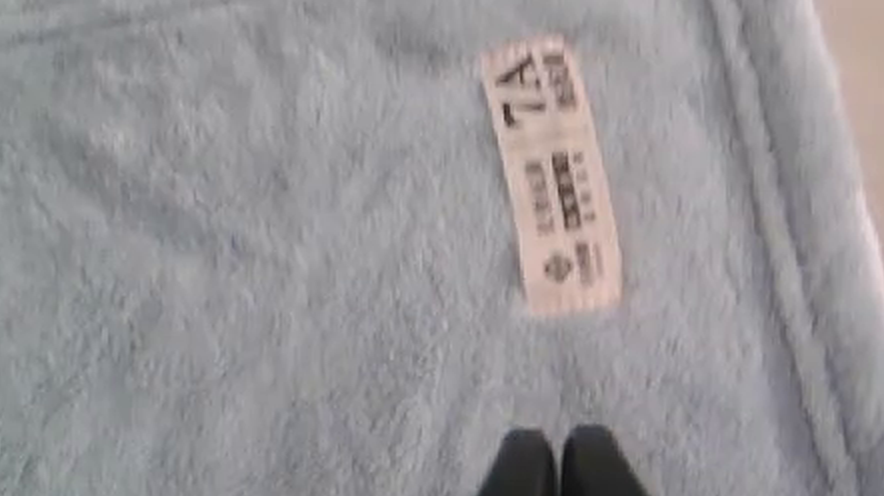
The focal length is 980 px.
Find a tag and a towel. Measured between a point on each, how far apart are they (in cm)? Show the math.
Tag: pixel (571, 259), depth ≈ 20.0 cm
Towel: pixel (237, 349), depth ≈ 20.0 cm
Difference in the image plane ≈ 7.0 cm
Depth difference = 20.0 - 20.0 = 0.0 cm
Straight-line distance = √(difference in the image plane² + depth difference²) = √(7.0² + 0.0²) = 7.0 cm
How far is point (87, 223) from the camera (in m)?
0.210
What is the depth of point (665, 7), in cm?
21.6
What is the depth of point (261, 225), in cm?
20.7
